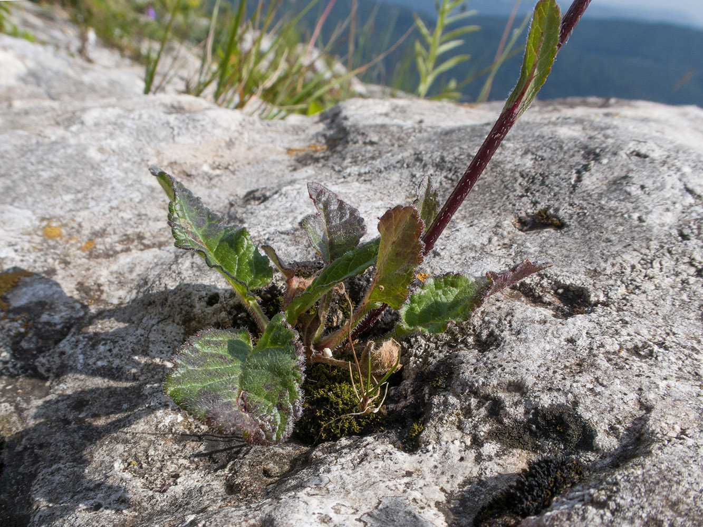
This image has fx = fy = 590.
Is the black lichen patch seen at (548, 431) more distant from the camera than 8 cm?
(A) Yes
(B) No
(A) Yes
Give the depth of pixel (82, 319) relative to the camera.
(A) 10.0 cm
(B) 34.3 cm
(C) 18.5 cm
(C) 18.5 cm
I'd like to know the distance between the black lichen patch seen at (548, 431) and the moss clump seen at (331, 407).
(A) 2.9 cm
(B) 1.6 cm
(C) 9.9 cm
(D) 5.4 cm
(D) 5.4 cm
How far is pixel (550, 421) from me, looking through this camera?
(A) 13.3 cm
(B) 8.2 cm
(A) 13.3 cm
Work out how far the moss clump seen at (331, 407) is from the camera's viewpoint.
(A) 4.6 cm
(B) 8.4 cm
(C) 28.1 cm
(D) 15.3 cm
(D) 15.3 cm
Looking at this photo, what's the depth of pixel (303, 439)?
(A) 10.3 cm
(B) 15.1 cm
(B) 15.1 cm
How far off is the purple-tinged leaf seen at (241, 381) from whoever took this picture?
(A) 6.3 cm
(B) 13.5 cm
(B) 13.5 cm
